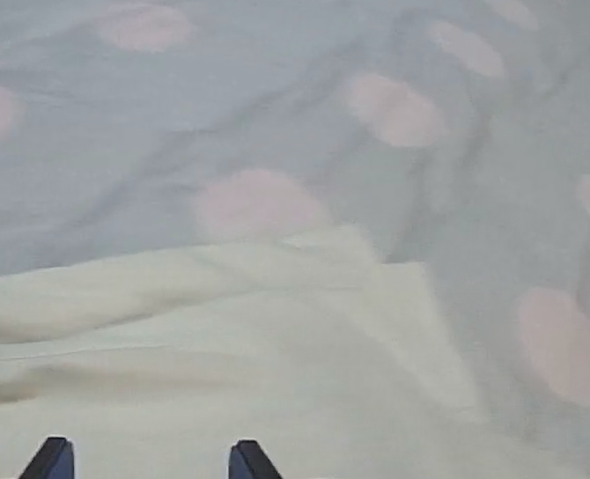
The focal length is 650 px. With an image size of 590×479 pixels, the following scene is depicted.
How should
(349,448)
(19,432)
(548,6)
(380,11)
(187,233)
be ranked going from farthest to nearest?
(548,6) > (380,11) > (187,233) > (349,448) > (19,432)

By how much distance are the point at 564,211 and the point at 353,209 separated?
164 mm

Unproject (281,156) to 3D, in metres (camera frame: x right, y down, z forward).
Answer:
(-0.007, -0.047, 0.380)

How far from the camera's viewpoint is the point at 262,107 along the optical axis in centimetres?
40.7

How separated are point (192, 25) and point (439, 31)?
223mm

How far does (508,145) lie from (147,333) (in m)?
0.30

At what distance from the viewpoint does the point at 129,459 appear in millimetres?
240

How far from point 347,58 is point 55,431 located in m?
0.34

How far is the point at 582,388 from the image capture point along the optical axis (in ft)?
1.08

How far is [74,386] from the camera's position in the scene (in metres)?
0.25

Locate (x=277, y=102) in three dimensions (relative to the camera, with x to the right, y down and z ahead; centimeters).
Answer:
(-0.9, -8.6, 41.6)

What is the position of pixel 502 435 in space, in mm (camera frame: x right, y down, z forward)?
(100, 88, 292)

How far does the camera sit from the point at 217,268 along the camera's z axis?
31.2 cm

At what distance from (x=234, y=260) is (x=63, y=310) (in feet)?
0.28

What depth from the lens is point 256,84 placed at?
42.5cm

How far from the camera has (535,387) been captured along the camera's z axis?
0.32 metres

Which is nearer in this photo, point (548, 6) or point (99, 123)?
point (99, 123)

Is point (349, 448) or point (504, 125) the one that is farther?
point (504, 125)

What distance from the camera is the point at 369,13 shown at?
0.54 m

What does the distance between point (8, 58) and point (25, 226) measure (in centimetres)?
15.0

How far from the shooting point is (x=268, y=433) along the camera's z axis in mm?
263

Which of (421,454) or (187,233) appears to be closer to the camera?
(421,454)

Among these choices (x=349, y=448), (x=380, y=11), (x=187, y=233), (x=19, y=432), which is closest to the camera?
(x=19, y=432)
